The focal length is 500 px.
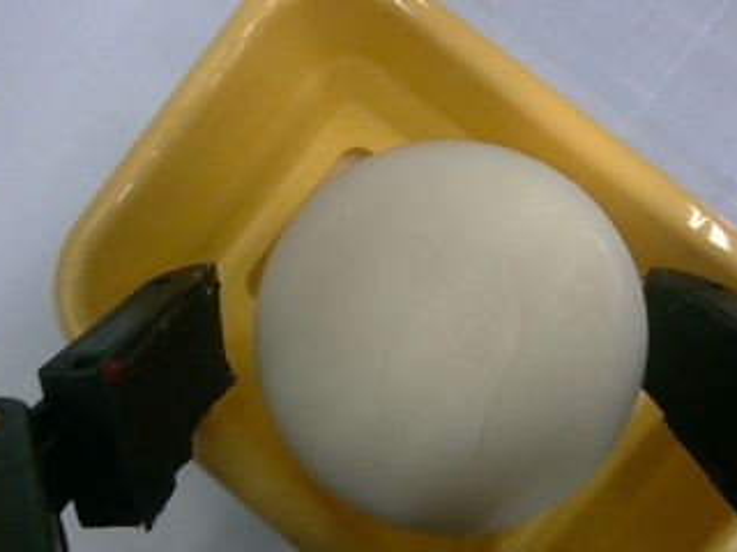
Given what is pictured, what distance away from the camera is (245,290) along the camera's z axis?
0.118 metres

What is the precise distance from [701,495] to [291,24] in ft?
0.381

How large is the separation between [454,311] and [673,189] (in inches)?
1.75

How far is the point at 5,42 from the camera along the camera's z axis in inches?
5.42

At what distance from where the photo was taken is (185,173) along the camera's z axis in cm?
10.0

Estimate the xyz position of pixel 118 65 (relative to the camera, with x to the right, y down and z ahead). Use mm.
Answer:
(-67, -56, 134)

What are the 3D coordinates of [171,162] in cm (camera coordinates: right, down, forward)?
(-3.7, -2.2, 9.5)

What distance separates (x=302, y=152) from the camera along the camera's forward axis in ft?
0.377

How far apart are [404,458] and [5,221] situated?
129 millimetres

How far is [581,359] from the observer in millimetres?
69

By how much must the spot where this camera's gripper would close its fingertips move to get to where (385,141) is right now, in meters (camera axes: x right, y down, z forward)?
(-0.009, -0.037, 0.001)

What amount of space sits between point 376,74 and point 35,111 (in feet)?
0.319

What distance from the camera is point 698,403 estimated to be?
0.242ft

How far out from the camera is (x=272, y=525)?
92 millimetres

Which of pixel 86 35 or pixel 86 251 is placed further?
pixel 86 35

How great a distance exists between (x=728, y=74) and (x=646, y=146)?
1.01 inches

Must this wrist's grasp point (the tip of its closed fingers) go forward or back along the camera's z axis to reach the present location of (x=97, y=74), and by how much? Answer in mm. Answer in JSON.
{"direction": "forward", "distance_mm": 22}

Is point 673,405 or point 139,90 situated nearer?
point 673,405

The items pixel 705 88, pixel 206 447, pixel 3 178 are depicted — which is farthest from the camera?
pixel 3 178

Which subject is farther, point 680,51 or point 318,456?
point 680,51

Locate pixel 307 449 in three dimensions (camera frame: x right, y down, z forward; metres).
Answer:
(-0.010, 0.028, 0.080)

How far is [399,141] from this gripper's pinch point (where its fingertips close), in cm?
3.8

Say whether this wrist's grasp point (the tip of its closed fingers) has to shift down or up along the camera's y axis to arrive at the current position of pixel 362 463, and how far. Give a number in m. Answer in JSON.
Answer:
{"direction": "down", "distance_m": 0.023}

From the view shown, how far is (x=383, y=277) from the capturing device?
78 millimetres

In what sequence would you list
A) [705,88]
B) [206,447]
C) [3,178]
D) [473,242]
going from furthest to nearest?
[3,178] > [705,88] > [206,447] > [473,242]

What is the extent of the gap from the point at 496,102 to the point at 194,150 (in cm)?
5.8

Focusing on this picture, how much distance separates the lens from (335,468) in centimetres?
7.9
